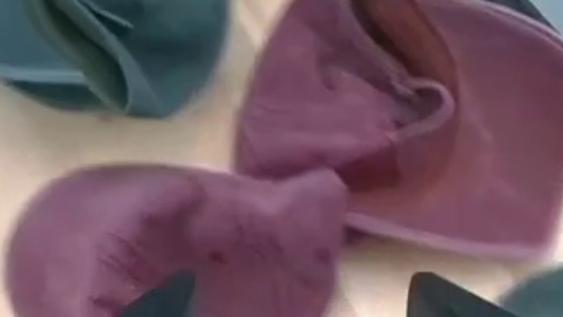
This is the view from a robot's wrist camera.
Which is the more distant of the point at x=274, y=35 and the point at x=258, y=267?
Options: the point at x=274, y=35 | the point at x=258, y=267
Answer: the point at x=274, y=35
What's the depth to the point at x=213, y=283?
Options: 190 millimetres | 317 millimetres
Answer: 317 millimetres
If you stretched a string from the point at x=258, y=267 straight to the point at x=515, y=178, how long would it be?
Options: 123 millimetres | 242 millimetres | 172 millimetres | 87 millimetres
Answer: 172 millimetres
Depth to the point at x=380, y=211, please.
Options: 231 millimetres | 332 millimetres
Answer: 332 millimetres
